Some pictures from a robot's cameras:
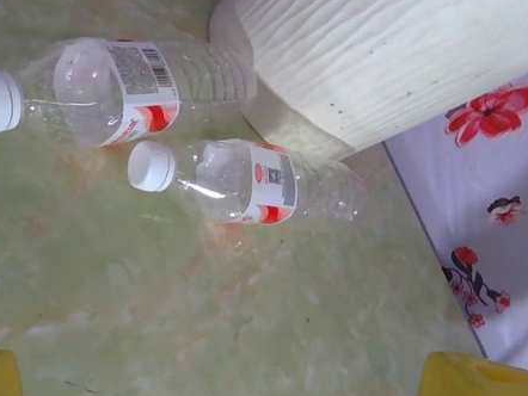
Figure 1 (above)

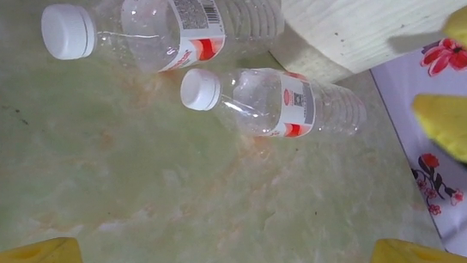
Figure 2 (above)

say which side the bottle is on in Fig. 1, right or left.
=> left
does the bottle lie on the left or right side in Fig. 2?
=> left
